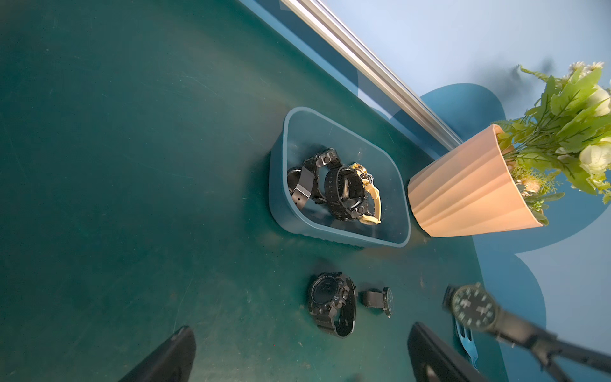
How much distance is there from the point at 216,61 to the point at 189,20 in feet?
0.199

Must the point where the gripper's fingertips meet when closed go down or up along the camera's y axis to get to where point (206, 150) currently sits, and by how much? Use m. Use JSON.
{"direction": "up", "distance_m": 0.106}

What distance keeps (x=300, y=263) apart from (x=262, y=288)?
6.0cm

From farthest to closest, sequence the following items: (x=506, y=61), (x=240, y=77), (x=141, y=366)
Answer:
(x=506, y=61)
(x=240, y=77)
(x=141, y=366)

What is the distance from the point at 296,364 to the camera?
244mm

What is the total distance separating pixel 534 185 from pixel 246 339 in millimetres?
540

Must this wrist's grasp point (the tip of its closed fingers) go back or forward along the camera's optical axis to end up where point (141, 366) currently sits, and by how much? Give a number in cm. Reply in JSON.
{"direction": "back", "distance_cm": 2.8}

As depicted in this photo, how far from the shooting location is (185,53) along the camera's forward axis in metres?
0.277

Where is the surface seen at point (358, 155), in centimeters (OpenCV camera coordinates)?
(9.7, -7.2, 36.9)

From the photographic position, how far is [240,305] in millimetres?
229

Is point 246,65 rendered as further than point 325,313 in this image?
Yes

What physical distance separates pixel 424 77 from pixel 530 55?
184 millimetres

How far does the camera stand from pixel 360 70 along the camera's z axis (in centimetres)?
40.8

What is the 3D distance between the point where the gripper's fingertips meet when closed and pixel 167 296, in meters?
0.163

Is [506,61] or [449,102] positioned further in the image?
[449,102]

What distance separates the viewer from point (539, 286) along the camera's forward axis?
0.544 m

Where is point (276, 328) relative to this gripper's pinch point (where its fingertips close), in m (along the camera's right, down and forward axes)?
(-0.030, 0.086, 0.147)

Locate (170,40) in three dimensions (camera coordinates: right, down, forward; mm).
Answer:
(-168, -189, 270)

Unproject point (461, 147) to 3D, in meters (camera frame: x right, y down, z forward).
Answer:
(0.304, -0.093, 0.407)

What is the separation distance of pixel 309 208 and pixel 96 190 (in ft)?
0.758

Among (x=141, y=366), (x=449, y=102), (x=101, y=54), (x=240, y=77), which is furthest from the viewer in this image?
(x=449, y=102)

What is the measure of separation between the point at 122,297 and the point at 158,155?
12.9 cm

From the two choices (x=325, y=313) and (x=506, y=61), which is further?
(x=506, y=61)

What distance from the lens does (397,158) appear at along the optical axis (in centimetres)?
52.1

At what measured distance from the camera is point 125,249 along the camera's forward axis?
0.619ft

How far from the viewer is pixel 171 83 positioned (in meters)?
0.255

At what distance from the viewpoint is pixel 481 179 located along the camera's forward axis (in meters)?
0.368
